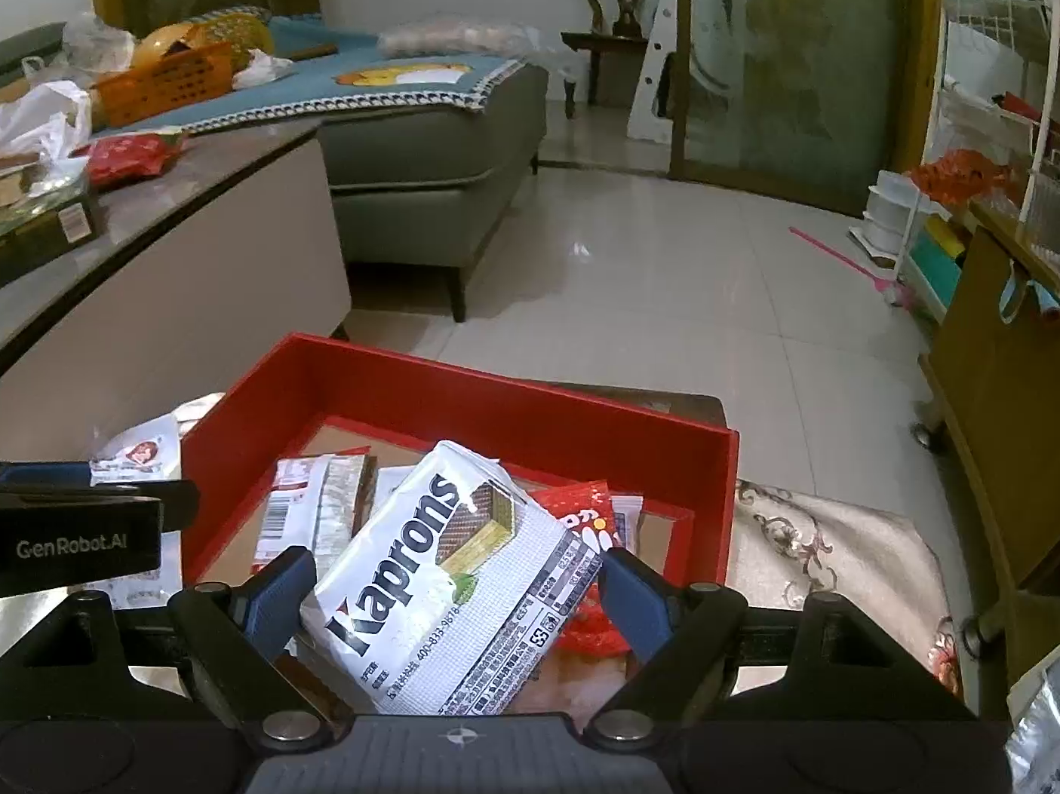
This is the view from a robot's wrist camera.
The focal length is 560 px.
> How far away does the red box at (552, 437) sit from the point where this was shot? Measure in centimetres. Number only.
33
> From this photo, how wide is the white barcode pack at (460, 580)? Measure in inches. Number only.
2
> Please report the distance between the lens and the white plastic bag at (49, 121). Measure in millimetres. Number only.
539
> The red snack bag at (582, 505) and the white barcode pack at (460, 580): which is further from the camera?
red snack bag
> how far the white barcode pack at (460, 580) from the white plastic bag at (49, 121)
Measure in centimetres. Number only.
85
